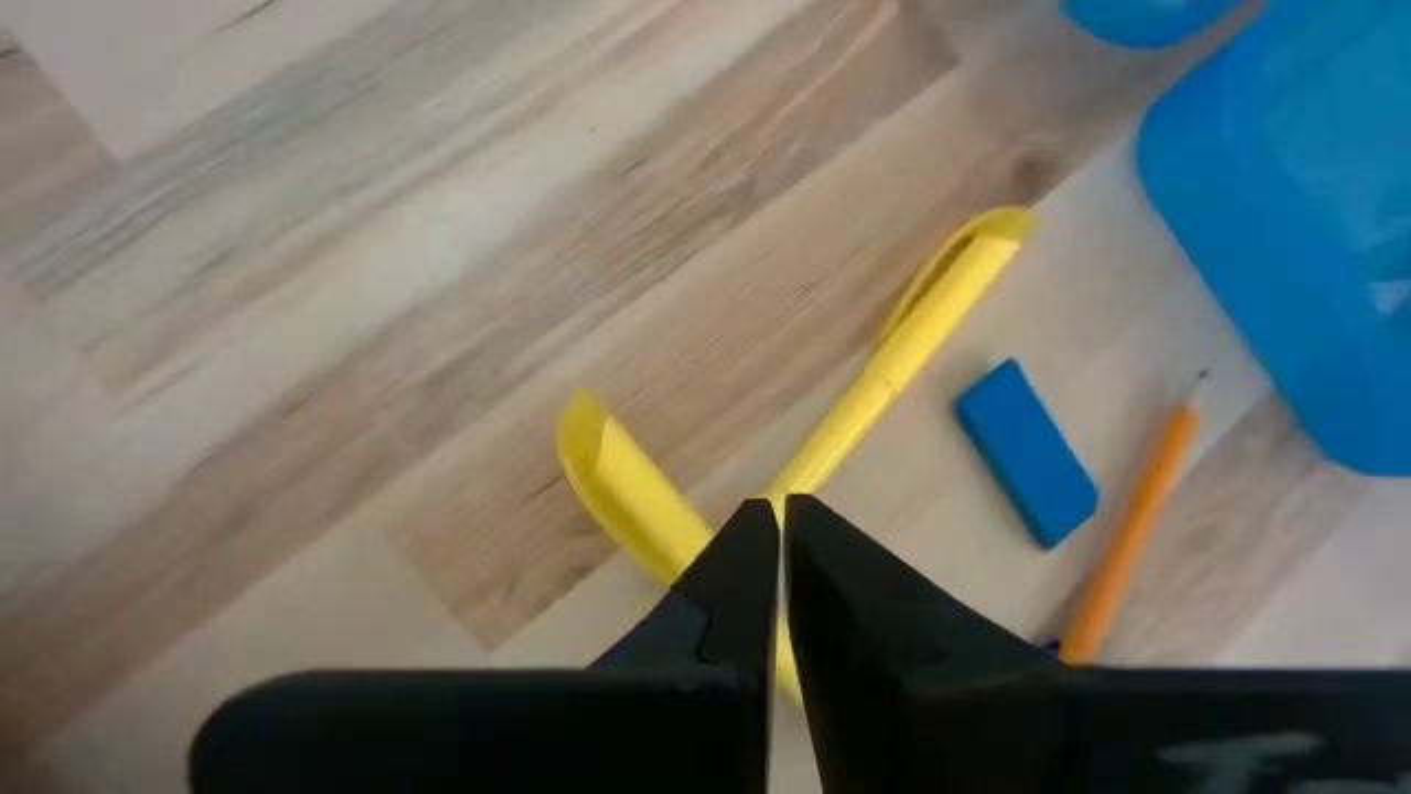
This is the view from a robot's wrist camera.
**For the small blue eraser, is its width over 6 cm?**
nope

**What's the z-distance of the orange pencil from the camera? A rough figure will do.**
20 cm

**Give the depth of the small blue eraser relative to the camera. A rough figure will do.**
19 cm

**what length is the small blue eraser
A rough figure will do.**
5 cm

